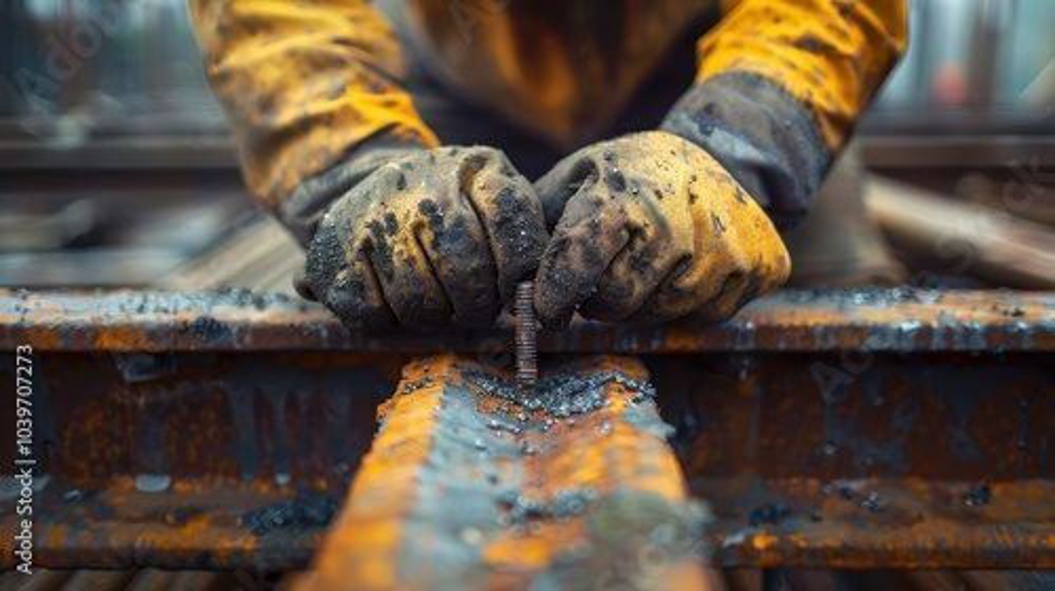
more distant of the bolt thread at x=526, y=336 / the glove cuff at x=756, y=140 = the glove cuff
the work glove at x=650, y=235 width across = 113 mm
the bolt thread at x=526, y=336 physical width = 10 mm
